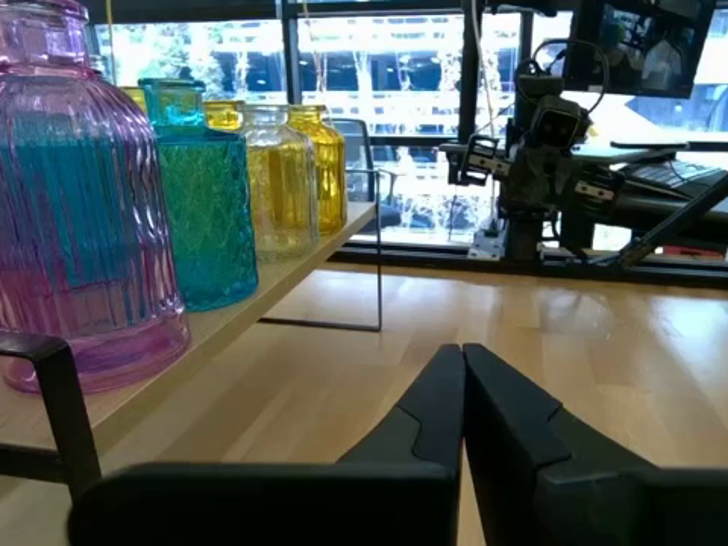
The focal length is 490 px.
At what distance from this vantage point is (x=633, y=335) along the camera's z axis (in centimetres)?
52.6

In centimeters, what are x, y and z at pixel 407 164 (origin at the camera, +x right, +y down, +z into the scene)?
(18.3, -44.9, 203.7)

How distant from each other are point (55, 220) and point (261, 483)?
20.6 centimetres

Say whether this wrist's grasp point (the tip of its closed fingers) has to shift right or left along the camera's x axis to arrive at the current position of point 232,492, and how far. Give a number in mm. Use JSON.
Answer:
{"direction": "left", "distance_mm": 30}

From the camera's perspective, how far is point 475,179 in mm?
569

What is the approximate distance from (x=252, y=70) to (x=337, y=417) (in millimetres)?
1805

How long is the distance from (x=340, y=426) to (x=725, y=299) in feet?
1.85

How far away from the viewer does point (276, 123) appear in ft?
1.23

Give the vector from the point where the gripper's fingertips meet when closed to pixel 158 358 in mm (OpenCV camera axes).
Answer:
(-109, 17, 113)

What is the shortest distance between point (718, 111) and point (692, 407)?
181.6 centimetres

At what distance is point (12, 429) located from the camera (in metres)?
0.18

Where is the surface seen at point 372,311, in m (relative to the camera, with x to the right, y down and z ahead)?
(0.012, 0.048, 0.617)

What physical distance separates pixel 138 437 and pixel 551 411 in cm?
40.3

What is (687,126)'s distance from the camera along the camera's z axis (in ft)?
5.67

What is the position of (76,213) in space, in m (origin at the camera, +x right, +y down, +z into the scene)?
(-0.113, -0.024, 0.205)

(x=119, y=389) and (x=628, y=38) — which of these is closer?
(x=119, y=389)

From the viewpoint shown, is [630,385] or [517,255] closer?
[630,385]

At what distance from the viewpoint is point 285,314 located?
616 mm

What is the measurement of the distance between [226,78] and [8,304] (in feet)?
6.39

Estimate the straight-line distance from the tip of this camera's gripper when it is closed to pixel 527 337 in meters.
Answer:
0.46

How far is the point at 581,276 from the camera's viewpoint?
27.81 inches

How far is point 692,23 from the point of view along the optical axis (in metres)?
0.74

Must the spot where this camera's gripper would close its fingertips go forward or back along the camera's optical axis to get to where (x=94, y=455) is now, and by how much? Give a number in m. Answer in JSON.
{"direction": "forward", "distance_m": 0.068}

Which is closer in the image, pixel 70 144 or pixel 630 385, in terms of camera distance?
pixel 70 144

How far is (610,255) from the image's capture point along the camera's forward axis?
0.72 m

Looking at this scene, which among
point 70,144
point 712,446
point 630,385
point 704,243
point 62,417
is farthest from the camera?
point 704,243

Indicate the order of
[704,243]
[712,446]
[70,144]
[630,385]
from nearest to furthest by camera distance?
[70,144]
[712,446]
[630,385]
[704,243]
